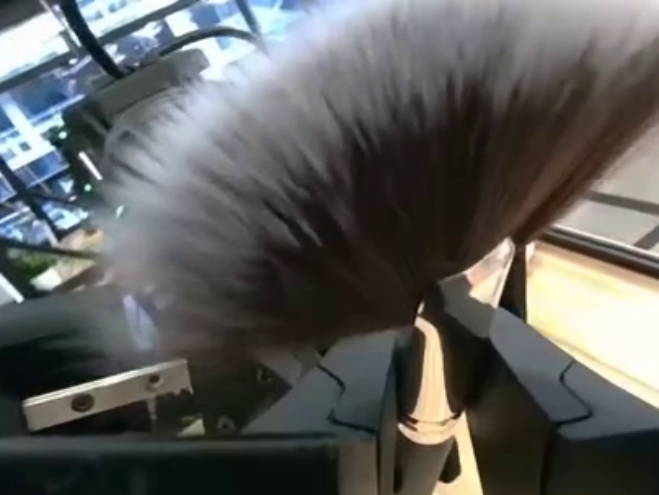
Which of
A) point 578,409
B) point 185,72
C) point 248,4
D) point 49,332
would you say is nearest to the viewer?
point 578,409

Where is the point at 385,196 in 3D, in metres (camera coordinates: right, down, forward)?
(0.009, -0.008, 0.082)

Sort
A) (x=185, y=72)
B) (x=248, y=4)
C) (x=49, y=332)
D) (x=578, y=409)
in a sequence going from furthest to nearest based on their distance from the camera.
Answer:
1. (x=248, y=4)
2. (x=185, y=72)
3. (x=49, y=332)
4. (x=578, y=409)

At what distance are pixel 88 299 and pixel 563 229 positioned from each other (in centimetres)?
70.7

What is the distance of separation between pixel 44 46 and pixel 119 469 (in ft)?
16.57

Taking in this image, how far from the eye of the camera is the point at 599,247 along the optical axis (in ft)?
2.20

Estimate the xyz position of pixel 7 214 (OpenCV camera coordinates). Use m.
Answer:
(-1.557, -0.161, 2.754)

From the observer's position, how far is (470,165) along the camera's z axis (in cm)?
8.0

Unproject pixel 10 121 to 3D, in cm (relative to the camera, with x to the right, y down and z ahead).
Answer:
(-223.7, -89.2, 397.7)

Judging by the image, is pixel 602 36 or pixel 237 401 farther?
pixel 237 401

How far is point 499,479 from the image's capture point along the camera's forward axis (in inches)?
3.12

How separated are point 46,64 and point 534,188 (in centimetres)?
482.1

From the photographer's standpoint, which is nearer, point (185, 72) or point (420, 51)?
point (420, 51)

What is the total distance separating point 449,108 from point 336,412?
0.05 m

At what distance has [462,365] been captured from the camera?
89 mm

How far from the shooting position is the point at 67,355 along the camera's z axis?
167 millimetres

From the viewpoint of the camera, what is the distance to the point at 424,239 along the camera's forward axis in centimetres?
8.5

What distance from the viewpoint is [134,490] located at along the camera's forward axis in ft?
0.12

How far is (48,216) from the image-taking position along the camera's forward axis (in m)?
2.61

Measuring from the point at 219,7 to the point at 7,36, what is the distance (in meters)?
1.58

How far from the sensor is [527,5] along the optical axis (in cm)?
7.5
